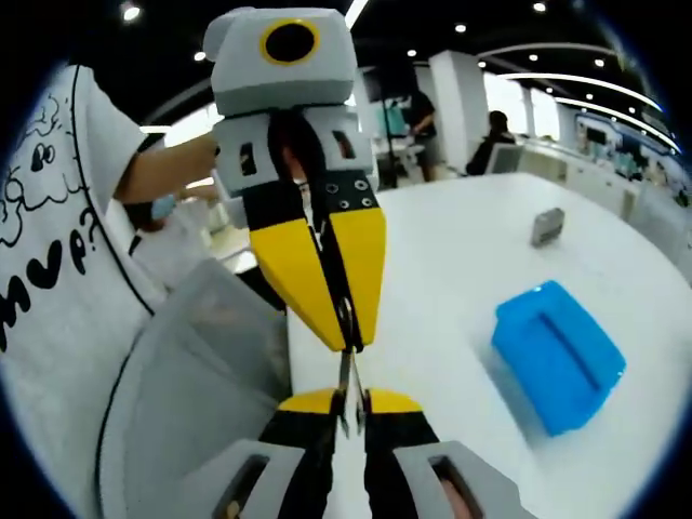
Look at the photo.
is point x=174, y=374 more distant from the lens than point x=466, y=170 No
What's the z-distance of point x=529, y=332 from the camera? 22.4cm
Tell me the distance from the viewpoint to point x=448, y=314. 29.2cm
distance camera point x=333, y=201 10.0cm
Guess how far point x=460, y=152 is from the lens. 325.6cm
distance from camera to point x=296, y=95? 9.4cm
Point x=466, y=170 is how far from point x=529, y=332? 174.2cm
